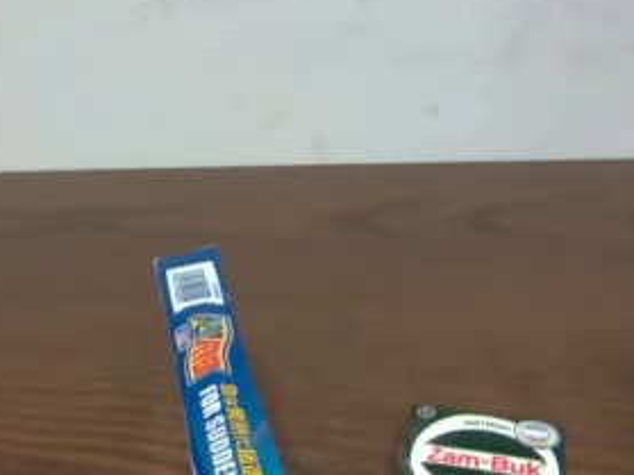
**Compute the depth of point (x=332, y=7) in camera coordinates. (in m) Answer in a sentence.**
The distance between the lens and point (x=332, y=7) is 0.55 m.

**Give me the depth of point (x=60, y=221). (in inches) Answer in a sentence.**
The camera sees point (x=60, y=221) at a depth of 22 in.

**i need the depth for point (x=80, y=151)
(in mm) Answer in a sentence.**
Looking through the camera, point (x=80, y=151) is about 620 mm away.

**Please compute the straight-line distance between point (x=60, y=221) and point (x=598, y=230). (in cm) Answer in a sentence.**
From point (x=60, y=221) to point (x=598, y=230) it is 38 cm.

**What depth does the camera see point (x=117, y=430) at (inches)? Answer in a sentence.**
Measured from the camera, point (x=117, y=430) is 14 in away.

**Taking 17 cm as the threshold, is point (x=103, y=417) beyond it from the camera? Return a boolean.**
true

